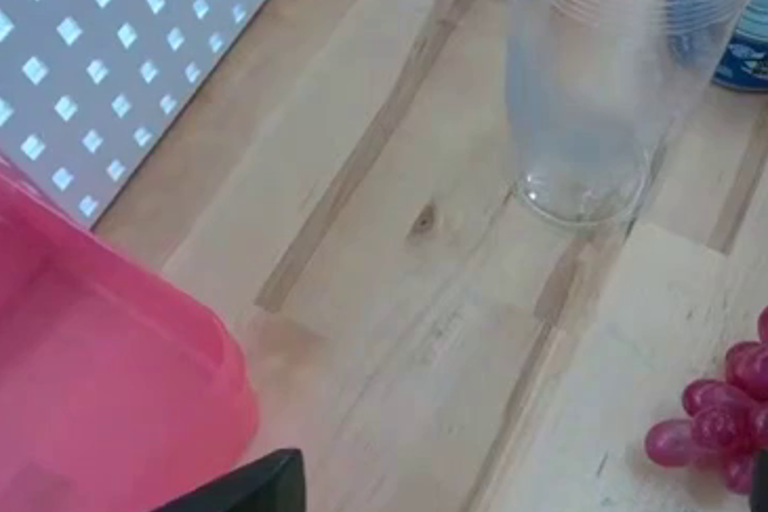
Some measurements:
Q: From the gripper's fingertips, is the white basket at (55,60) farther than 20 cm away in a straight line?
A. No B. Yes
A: B
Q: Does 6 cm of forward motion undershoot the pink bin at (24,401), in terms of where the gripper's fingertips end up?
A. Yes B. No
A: A
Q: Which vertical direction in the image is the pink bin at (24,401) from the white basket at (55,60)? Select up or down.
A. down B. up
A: A
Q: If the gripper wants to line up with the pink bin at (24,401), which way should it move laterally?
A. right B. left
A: B
